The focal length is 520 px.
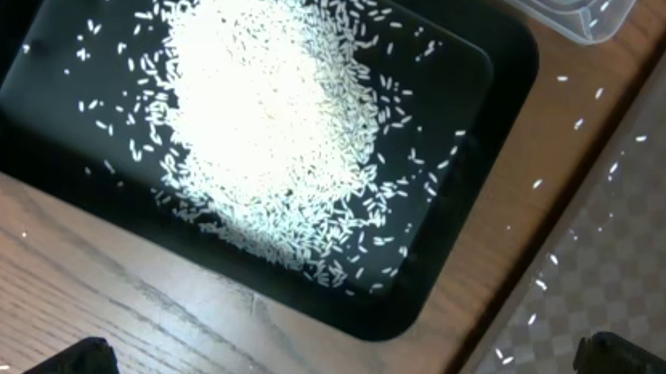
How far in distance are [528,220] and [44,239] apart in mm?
284

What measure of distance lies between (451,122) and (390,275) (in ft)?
0.317

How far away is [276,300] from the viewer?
292mm

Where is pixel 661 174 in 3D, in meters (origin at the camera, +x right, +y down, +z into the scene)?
(0.202, -0.008, 0.313)

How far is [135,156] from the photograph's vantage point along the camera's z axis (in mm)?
297

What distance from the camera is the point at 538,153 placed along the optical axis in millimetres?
311

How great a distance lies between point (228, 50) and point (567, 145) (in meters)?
0.208

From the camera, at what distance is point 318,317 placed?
292mm

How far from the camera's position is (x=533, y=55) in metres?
0.279

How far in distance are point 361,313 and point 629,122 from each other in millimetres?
198

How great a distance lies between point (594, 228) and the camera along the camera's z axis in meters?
0.313

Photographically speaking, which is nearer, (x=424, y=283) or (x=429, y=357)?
(x=424, y=283)

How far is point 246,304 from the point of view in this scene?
1.011 ft

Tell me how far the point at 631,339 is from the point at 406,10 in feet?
0.797

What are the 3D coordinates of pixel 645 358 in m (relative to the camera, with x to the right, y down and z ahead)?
(0.046, 0.025, 0.075)

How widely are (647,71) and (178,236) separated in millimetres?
297

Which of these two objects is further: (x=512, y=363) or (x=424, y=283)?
(x=512, y=363)

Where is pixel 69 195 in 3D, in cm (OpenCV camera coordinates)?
(-14.5, 0.4, 29.0)

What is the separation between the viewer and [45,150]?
0.965ft

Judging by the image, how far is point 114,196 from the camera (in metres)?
0.297

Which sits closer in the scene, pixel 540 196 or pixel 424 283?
pixel 424 283
